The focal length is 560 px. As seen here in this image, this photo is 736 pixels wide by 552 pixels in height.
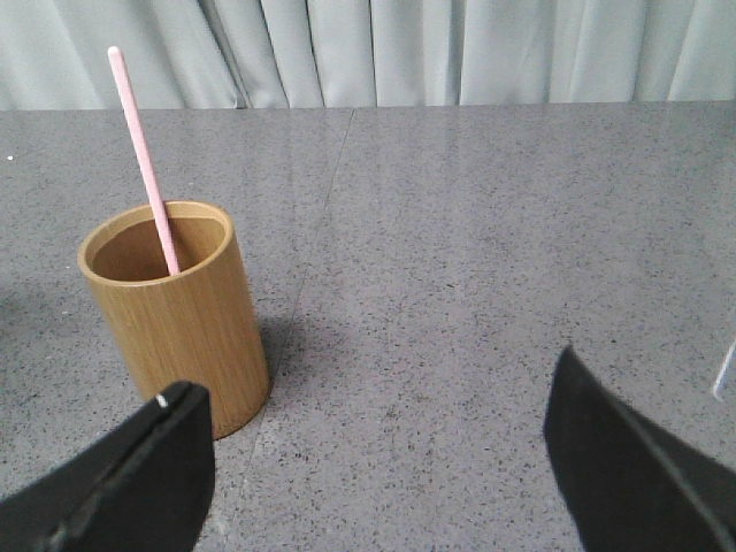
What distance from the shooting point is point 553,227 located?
1.701 ft

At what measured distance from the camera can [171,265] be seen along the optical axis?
1.098ft

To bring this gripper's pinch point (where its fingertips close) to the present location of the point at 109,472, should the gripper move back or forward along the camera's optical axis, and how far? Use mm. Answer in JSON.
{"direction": "back", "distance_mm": 36}

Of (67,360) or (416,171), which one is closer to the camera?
(67,360)

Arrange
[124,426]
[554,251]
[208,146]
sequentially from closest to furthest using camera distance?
[124,426]
[554,251]
[208,146]

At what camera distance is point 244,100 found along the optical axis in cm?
77.0

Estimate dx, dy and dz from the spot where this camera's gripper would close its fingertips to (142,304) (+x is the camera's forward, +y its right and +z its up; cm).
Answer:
(17.2, -11.5, 1.1)

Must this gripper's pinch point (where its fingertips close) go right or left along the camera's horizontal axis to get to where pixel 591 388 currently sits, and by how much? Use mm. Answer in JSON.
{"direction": "right", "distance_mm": 38}

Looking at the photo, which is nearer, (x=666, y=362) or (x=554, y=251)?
(x=666, y=362)

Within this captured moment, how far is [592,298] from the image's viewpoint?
440 mm

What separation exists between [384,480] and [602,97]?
23.06 inches

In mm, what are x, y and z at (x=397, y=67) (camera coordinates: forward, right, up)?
(721, 42, 248)

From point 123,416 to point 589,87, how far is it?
0.639m

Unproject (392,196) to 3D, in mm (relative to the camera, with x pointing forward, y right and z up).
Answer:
(577, 29, 68)

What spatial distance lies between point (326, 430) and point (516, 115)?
1.637 ft

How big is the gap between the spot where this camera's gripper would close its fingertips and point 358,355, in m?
0.294

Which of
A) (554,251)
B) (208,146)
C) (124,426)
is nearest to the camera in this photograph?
(124,426)

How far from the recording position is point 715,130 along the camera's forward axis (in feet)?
2.106

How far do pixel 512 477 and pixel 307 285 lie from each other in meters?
0.223

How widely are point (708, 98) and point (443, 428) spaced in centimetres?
59.5

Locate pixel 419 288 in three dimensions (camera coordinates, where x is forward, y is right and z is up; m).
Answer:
(0.462, 0.045, -0.021)

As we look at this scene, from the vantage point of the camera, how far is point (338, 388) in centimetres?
38.6

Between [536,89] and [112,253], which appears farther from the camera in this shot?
[536,89]

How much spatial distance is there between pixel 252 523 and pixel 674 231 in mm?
419

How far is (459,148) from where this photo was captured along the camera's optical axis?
64.7 centimetres

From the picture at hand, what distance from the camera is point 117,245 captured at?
33.1 centimetres

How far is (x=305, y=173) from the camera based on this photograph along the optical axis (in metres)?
0.626
